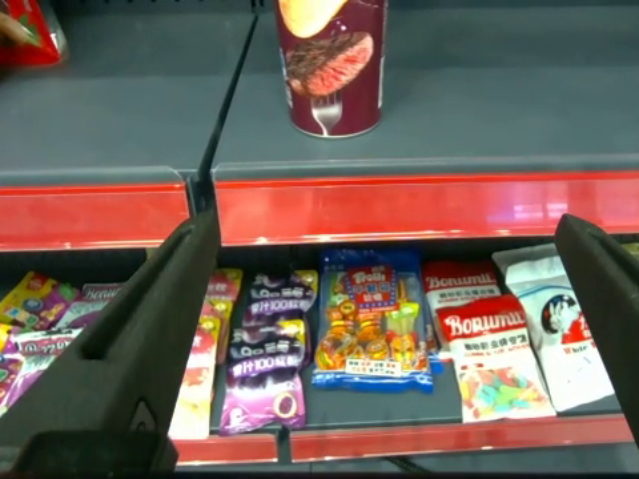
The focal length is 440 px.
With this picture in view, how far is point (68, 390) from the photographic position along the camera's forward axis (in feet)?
0.243

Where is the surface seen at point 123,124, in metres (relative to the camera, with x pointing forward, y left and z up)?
(0.309, 0.133, 0.078)

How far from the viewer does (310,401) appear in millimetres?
558

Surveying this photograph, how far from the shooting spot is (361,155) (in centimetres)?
26.2

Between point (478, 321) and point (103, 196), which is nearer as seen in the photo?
point (103, 196)

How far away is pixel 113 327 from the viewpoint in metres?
0.088

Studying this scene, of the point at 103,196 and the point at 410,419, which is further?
the point at 410,419

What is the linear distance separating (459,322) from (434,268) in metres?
0.105

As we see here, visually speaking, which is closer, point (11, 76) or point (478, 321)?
point (11, 76)

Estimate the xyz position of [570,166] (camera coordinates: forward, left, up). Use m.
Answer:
(0.248, -0.150, 0.043)

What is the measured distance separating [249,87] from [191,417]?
41.6 cm

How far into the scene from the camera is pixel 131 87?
0.353m

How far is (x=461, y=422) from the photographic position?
21.13 inches

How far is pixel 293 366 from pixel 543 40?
1.547ft

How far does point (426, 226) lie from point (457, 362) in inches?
14.77

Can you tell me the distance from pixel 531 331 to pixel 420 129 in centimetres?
42.3

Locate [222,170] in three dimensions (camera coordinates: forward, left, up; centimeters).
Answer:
(25.9, 5.5, 4.0)

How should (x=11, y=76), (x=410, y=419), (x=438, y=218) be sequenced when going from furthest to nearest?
(x=410, y=419) > (x=11, y=76) > (x=438, y=218)

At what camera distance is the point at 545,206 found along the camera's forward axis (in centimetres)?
25.3

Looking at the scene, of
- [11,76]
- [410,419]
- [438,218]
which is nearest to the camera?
[438,218]

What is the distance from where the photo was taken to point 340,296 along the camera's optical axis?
63.4 centimetres

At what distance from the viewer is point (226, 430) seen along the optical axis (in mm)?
545

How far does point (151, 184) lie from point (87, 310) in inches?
20.18
